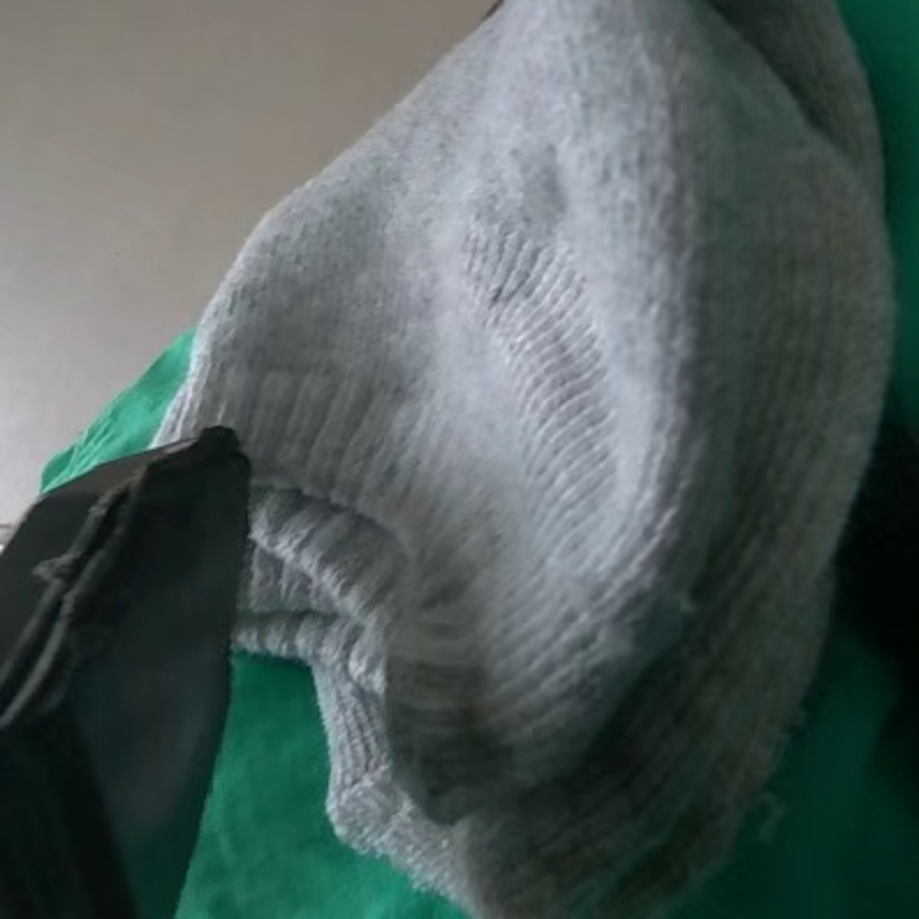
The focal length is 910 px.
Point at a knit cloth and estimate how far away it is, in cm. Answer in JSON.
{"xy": [542, 364], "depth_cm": 8.0}
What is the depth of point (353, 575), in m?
0.100
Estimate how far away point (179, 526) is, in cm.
7.8
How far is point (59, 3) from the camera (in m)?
0.330
